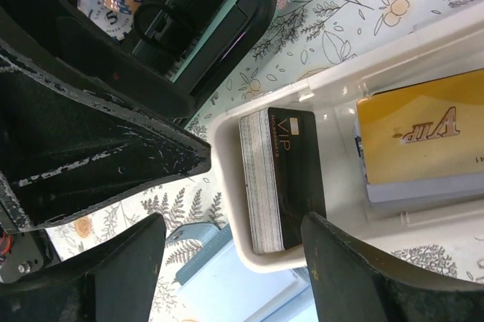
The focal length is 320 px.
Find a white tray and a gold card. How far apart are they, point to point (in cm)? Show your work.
White tray: pixel (399, 64), depth ≈ 16.2 cm
Gold card: pixel (452, 126), depth ≈ 17.4 cm
Difference across the image ≈ 4.7 cm
Depth difference = 17.4 - 16.2 = 1.2 cm
Distance = √(difference across the image² + depth difference²) = √(4.7² + 1.2²) = 4.9 cm
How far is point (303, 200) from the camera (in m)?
0.204
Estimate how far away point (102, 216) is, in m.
0.335
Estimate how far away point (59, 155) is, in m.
0.123
